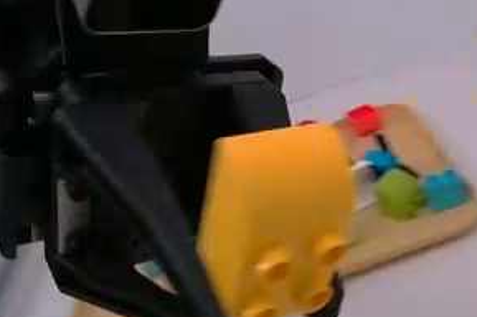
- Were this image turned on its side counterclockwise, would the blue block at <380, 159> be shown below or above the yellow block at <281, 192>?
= above
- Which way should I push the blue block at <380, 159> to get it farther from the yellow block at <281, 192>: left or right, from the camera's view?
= right
